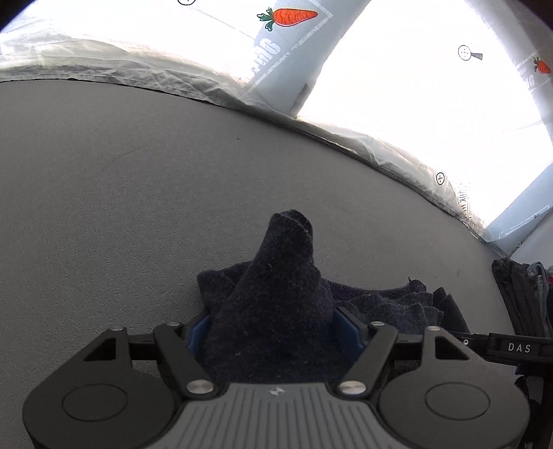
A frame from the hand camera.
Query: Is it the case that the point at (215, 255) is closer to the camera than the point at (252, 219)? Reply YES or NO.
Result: YES
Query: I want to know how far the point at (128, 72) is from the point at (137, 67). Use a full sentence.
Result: The point at (137, 67) lies at a distance from the point at (128, 72) of about 1.6 cm.
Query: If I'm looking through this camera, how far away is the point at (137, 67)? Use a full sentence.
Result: The distance between the lens and the point at (137, 67) is 27.2 cm.
